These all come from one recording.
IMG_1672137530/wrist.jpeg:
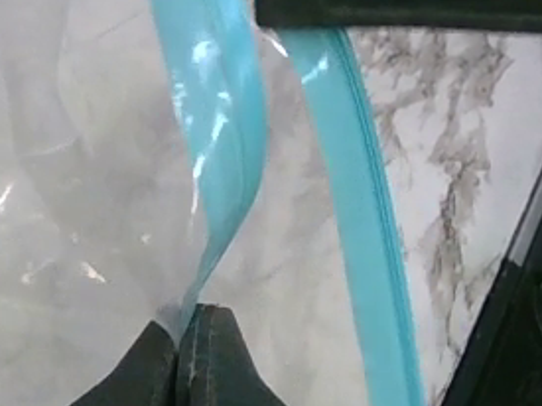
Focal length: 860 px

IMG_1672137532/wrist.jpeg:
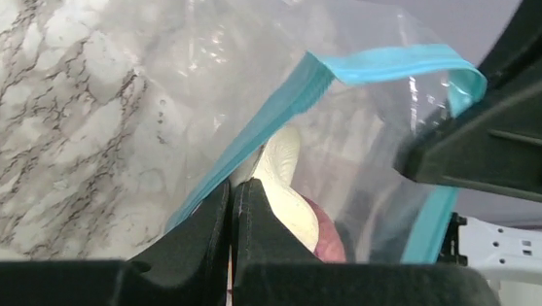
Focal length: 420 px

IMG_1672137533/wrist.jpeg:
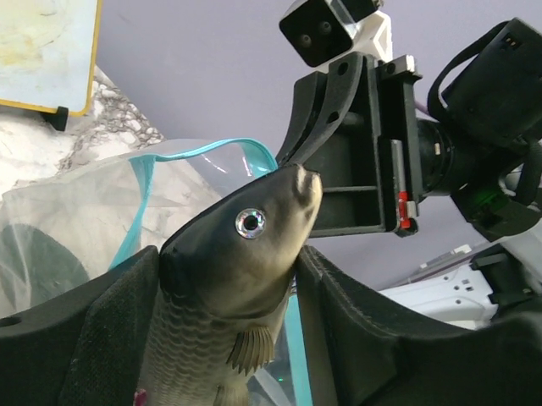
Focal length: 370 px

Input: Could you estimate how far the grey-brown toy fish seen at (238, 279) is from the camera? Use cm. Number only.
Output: 12.2
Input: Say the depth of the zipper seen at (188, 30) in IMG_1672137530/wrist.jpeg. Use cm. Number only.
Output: 12.3
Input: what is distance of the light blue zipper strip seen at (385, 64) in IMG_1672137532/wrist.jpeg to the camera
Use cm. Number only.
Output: 13.0
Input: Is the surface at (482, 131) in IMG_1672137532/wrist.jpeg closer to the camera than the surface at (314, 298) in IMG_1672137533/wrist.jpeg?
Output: no
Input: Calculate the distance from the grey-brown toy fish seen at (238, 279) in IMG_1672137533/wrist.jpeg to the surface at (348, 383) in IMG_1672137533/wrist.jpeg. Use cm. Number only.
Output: 5.4
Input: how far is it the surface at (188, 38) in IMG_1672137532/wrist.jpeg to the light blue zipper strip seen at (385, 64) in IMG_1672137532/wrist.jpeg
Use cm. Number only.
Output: 33.2
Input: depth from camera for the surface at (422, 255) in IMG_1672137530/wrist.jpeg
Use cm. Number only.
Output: 47.6
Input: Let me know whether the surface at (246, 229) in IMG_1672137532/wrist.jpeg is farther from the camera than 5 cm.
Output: yes
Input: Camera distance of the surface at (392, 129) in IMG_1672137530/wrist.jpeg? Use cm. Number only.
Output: 49.8
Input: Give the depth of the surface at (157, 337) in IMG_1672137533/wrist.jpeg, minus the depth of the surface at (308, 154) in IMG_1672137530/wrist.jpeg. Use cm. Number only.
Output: -32.1
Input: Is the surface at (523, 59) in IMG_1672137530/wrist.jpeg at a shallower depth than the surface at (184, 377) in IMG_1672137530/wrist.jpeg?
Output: no
